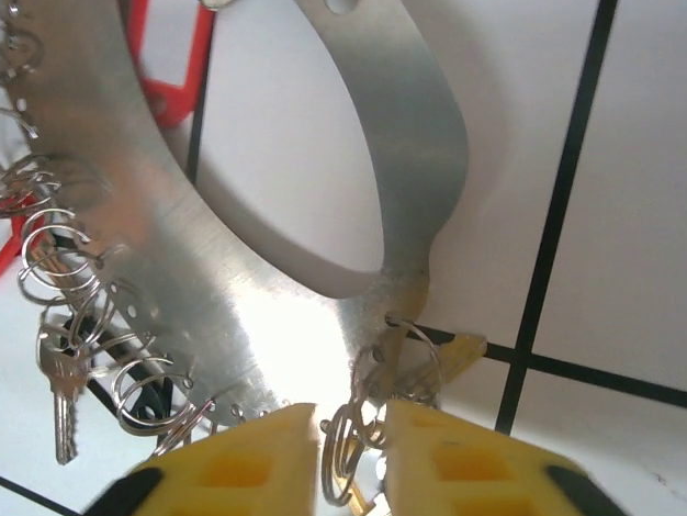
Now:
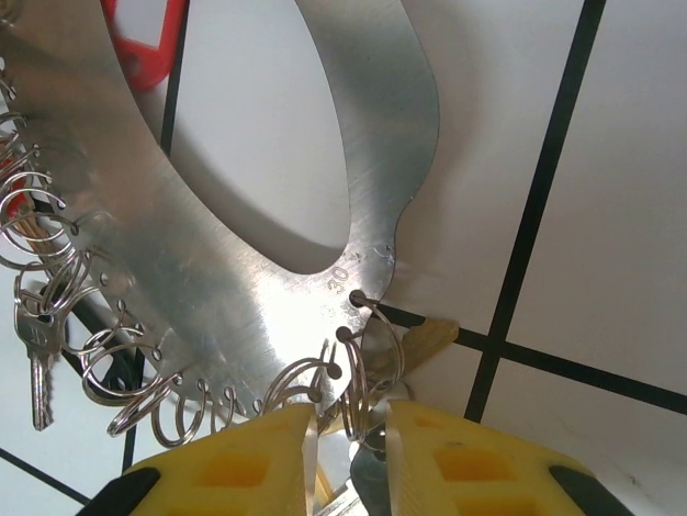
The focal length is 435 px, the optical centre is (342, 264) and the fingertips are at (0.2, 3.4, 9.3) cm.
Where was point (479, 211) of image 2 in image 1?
[504, 230]
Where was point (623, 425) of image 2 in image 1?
[645, 425]
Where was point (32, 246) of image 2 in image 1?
[53, 280]
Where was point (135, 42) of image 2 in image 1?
[160, 82]
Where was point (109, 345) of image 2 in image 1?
[138, 376]
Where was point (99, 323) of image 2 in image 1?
[127, 354]
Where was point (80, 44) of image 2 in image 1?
[105, 85]
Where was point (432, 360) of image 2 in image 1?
[463, 374]
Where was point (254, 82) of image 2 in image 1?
[279, 117]
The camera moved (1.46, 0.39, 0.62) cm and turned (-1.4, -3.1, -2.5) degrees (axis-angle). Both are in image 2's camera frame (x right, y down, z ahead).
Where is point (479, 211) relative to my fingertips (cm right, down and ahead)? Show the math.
Same point in image 1: (504, 230)
Lens distortion: small
With the camera's turn undone = (504, 230) rotated by (1.4, 3.1, 2.5) degrees = (533, 226)
Disparity in x = 533 - 479 = 54 px
Pixels from centre = 533 - 342 = 191 px
Depth = (focal length * move right - pixels from centre * move ahead) / disparity = (435 * 1.46 - 191 * 0.62) / 54 = (635.1 - 118.42) / 54 = 516.68 / 54 = 9.6 cm
Right of the camera = (x - centre x) * depth / focal length = (479 - 342) * 9.6 / 435 = 3.0 cm
Down from the camera = (y - centre y) * depth / focal length = (211 - 264) * 9.6 / 435 = -1.2 cm
Offset = (right, down, depth) - fingertips = (3.0, -1.2, 9.6) - (0.2, 3.4, 9.3) = (2.8, -4.6, 0.3) cm
Between the fingers? no
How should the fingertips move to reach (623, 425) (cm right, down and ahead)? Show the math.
Same point in image 1: (645, 425)
Lens distortion: small
With the camera's turn undone = (645, 425) rotated by (1.4, 3.1, 2.5) degrees = (671, 433)
Disparity in x = 671 - 623 = 48 px
Pixels from centre = 671 - 342 = 329 px
Depth = (focal length * move right - pixels from centre * move ahead) / disparity = (435 * 1.46 - 329 * 0.62) / 48 = (635.1 - 203.98) / 48 = 431.12 / 48 = 9.0 cm
Right of the camera = (x - centre x) * depth / focal length = (623 - 342) * 9.0 / 435 = 5.8 cm
Down from the camera = (y - centre y) * depth / focal length = (425 - 264) * 9.0 / 435 = 3.3 cm
Offset = (right, down, depth) - fingertips = (5.8, 3.3, 9.0) - (0.2, 3.4, 9.3) = (5.6, -0.1, -0.3) cm
Between the fingers? no
